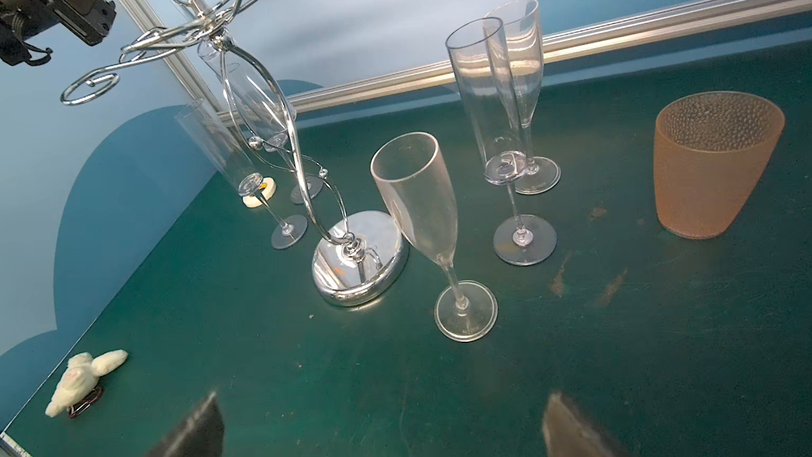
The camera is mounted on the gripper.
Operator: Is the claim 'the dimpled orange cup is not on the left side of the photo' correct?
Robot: yes
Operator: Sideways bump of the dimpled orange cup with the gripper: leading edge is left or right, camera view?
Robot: right
